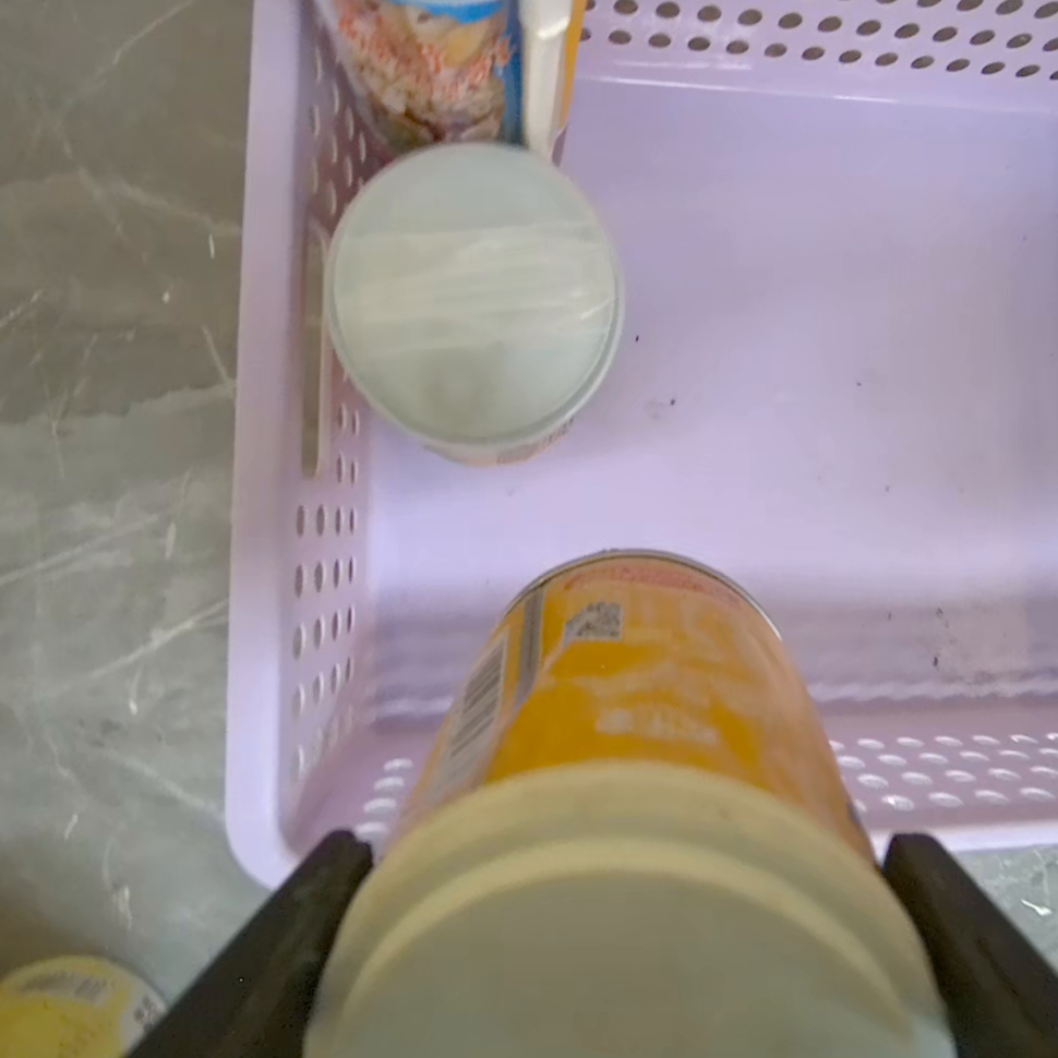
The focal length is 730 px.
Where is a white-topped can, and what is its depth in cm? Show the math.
Pixel: (473, 273)
Edge pixels: (350, 205), (598, 386)
Apparent size = √((598 - 350)² + (386 - 205)²) = 307 px
Physical size ≈ 7.4 cm
Distance = focal length × physical size / apparent size = 730 × 7.4 / 307 = 17.6 cm
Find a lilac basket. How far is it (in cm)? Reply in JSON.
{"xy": [975, 159], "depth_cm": 30.2}
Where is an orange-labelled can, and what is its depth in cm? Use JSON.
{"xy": [634, 663], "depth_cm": 9.2}
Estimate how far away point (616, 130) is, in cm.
28.4
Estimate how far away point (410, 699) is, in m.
0.258
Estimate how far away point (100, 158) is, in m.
0.259
